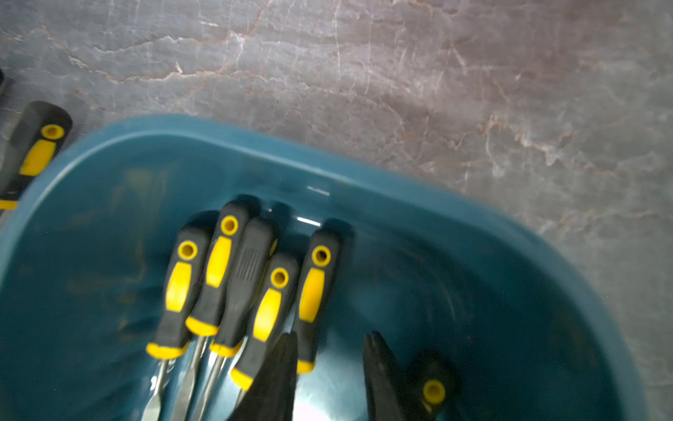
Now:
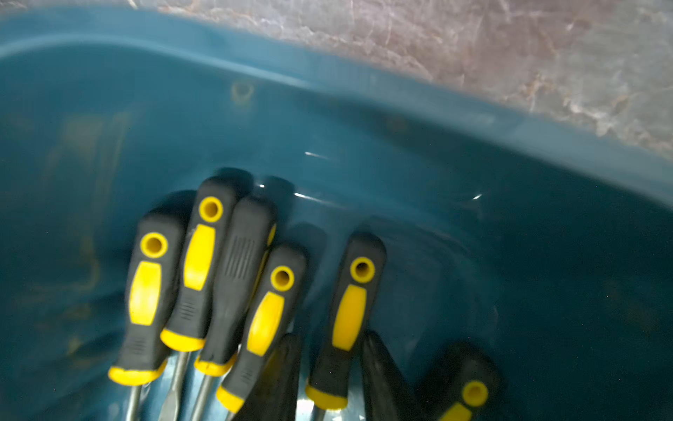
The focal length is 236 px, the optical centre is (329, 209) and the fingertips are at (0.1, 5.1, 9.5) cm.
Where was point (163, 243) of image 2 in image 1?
[194, 249]
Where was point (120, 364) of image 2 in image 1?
[155, 341]
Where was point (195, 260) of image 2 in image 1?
[215, 264]
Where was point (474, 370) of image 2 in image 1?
[435, 371]
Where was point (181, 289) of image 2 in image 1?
[203, 286]
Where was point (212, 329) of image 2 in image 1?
[225, 319]
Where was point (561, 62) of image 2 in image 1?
[511, 105]
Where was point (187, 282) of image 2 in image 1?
[208, 280]
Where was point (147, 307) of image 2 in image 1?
[178, 298]
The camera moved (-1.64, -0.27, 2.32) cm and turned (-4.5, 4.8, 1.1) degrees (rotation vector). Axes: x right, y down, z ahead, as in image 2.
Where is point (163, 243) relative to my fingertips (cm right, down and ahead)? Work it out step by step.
In image 1: (194, 249)
Lens distortion: small, but non-square pixels can throw off triangulation
Depth ≈ 8.6 cm
Right of the camera = (x - centre x) × depth / focal length = (163 - 329) × 8.6 / 236 = -6.0 cm
Down from the camera = (y - centre y) × depth / focal length = (243 - 209) × 8.6 / 236 = 1.2 cm
From the fingertips = (right, down, depth) - fingertips = (-6.0, 1.2, 8.6) - (0.1, 5.1, 9.5) = (-6.1, -3.9, -0.9) cm
Between the fingers? no
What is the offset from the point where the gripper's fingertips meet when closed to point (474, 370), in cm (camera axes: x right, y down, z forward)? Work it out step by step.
In image 1: (435, 371)
Lens distortion: small
Without the rotation = (435, 371) rotated by (4.5, -4.8, -1.1) degrees = (410, 339)
Disparity in x = 410 - 474 = -64 px
Pixels from centre = 410 - 329 = 81 px
Depth = (focal length × move right - pixels from centre × move ahead) / disparity = (236 × (-1.64) - 81 × 2.32) / (-64) = (-387.04 - 187.92) / (-64) = -574.96 / (-64) = 9.0 cm
Right of the camera ≈ 5.6 cm
Down from the camera ≈ 5.7 cm
From the fingertips = (right, down, depth) - fingertips = (5.6, 5.7, 9.0) - (0.1, 5.1, 9.5) = (5.5, 0.6, -0.5) cm
Between the fingers? no
